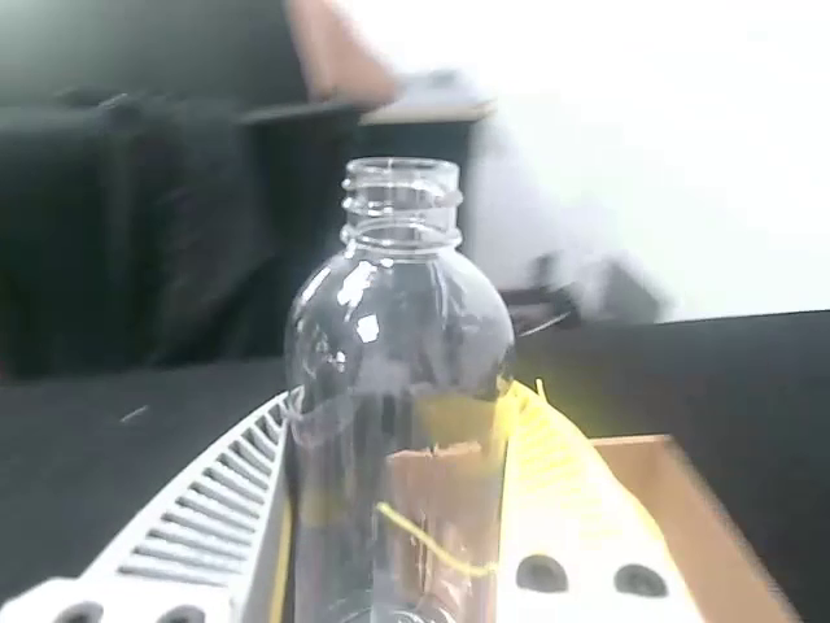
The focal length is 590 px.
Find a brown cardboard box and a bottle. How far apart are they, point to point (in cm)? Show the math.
Brown cardboard box: at (733, 589), depth ≈ 28.2 cm
Bottle: at (398, 334), depth ≈ 9.5 cm
Offset across the image ≈ 20.7 cm
Depth offset = 28.2 - 9.5 = 18.7 cm
Distance = sqrt(offset across the image^2 + depth offset^2) = sqrt(20.7^2 + 18.7^2) = 27.9 cm
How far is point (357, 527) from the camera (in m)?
0.102
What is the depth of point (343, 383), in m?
0.097
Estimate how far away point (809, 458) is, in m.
0.411
